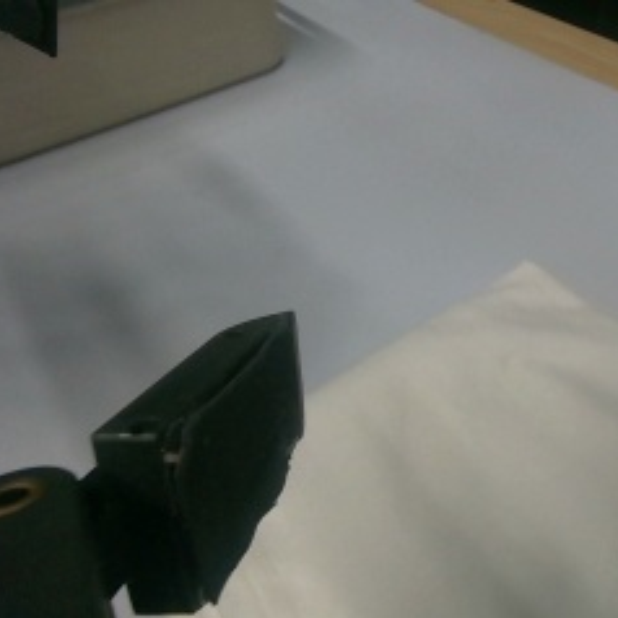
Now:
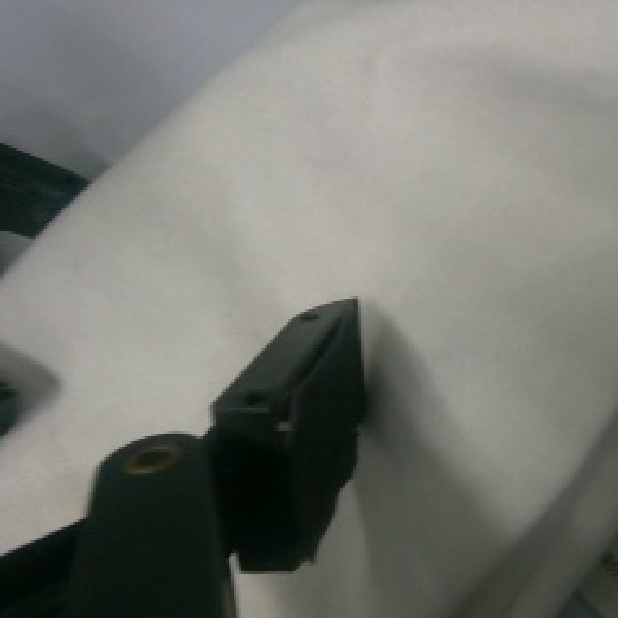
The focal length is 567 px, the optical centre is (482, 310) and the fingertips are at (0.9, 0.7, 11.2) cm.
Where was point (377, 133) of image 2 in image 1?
[507, 403]
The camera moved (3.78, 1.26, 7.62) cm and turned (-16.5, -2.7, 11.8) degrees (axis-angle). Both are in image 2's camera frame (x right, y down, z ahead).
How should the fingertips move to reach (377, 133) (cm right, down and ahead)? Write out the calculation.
Match in image 1: (507, 403)
Lens distortion: small
Corrected for the turn = (507, 403) rotated by (16.5, 2.7, -11.8) degrees = (535, 230)
Disparity in x = 535 − 377 = 158 px
Pixels from centre = 535 − 482 = 53 px
Depth = (focal length × move right − pixels from centre × move ahead) ÷ disparity = (567 × 3.78 − 53 × 7.62) ÷ 158 = (2143.26 − 403.86) ÷ 158 = 1739.4 ÷ 158 = 11.0 cm
Right of the camera = (x − centre x) × depth ÷ focal length = (377 − 482) × 11.0 ÷ 567 = -2.0 cm
Down from the camera = (y − centre y) × depth ÷ focal length = (133 − 310) × 11.0 ÷ 567 = -3.4 cm
Offset = (right, down, depth) − fingertips = (-2.0, -3.4, 11.0) − (0.9, 0.7, 11.2) = (-2.9, -4.1, -0.2) cm
Would the fingertips close on that exact spot? no
